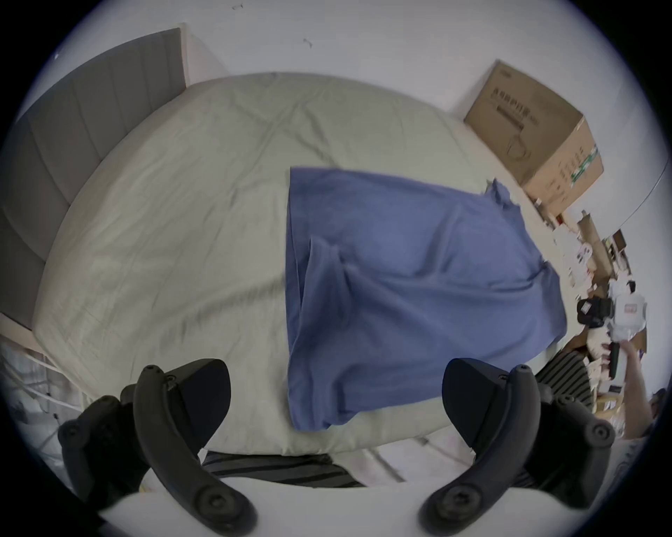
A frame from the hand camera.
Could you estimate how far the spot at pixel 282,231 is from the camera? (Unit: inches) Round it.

9 inches.

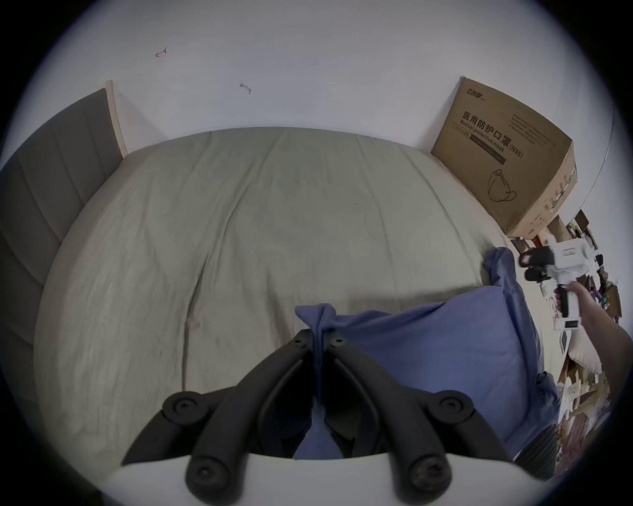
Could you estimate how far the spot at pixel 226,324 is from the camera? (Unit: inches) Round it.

8 inches.

